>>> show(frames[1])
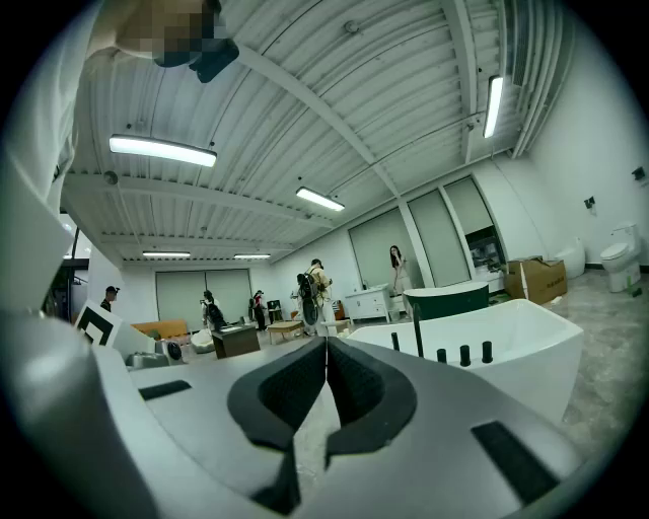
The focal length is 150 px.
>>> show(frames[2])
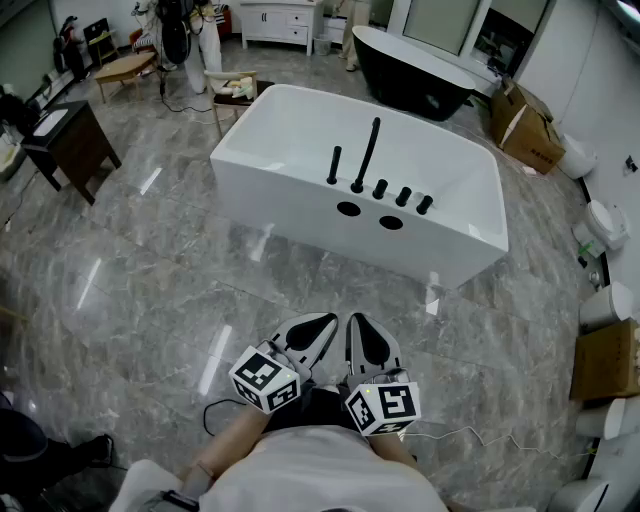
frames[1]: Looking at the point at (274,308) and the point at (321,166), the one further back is the point at (274,308).
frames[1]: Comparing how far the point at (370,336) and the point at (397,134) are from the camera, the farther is the point at (397,134).
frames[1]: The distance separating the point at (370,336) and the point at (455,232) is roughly 3.0m.
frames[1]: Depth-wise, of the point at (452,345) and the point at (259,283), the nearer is the point at (452,345).
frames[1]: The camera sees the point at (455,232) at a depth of 2.7m.
